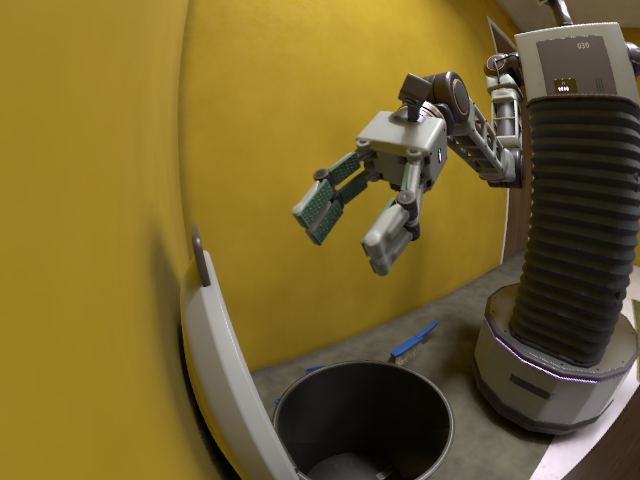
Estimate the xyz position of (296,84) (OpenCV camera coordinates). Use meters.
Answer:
(-0.073, -0.485, 0.704)

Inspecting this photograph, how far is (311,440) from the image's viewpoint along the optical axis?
41.1 cm

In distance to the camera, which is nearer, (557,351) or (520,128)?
(557,351)

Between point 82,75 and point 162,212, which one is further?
point 162,212

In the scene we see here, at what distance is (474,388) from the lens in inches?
25.26

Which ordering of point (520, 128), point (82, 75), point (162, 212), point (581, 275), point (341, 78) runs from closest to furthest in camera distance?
point (82, 75) < point (162, 212) < point (581, 275) < point (520, 128) < point (341, 78)

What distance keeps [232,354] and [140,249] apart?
63 mm

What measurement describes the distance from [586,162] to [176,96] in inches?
34.85

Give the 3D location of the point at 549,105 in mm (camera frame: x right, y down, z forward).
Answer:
(485, -284, 339)

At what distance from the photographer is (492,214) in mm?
1457

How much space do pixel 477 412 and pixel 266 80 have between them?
3.846 feet

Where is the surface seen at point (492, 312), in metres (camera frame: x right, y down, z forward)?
(0.520, 0.219, 0.639)

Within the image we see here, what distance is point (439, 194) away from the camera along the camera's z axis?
44.07 inches

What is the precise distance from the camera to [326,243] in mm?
868

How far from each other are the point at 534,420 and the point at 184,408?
0.77m

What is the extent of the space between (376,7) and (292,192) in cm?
90.4

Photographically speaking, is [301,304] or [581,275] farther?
[301,304]

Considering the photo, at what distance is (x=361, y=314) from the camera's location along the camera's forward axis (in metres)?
1.01

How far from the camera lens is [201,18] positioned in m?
0.51

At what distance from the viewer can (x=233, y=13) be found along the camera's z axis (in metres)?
0.55

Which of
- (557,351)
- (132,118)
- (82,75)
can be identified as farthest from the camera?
(557,351)

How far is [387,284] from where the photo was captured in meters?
1.05

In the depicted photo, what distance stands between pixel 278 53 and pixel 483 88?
1356 millimetres
